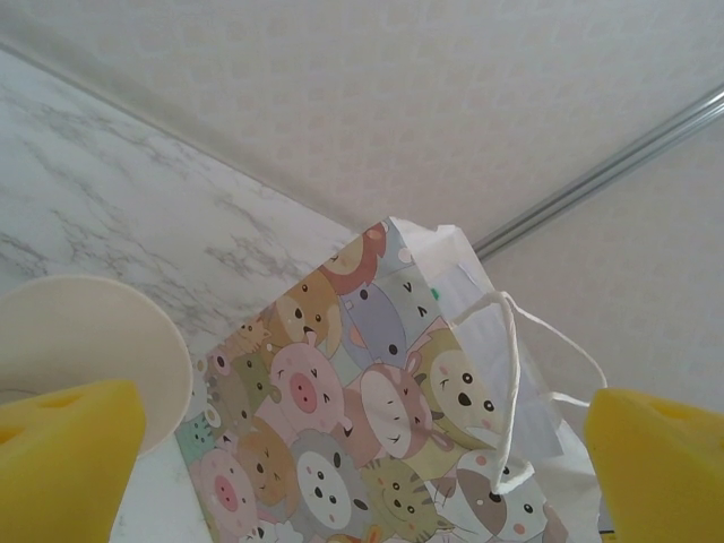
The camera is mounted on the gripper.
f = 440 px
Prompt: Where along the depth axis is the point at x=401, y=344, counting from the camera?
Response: The depth is 0.250 m.

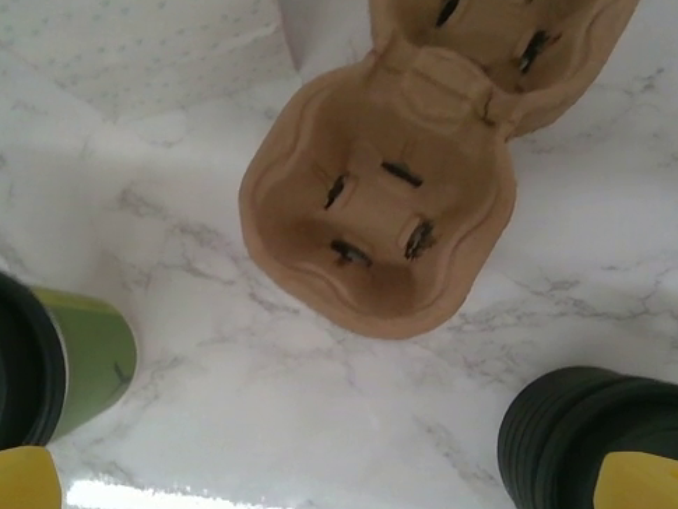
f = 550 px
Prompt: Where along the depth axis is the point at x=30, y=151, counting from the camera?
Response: The depth is 0.324 m.

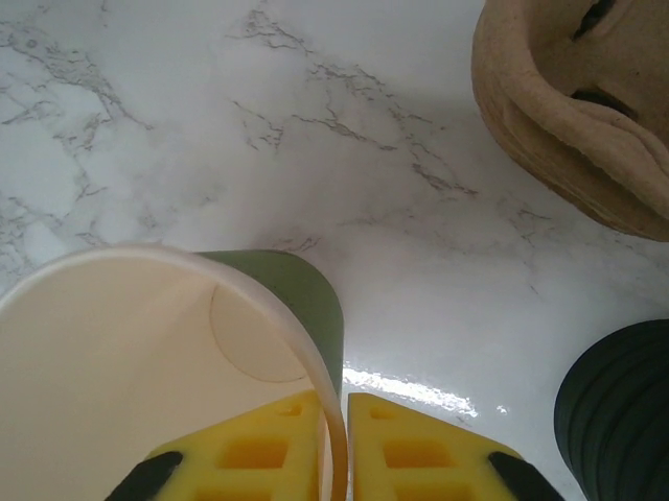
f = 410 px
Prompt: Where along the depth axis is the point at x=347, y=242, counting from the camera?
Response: The depth is 0.185 m.

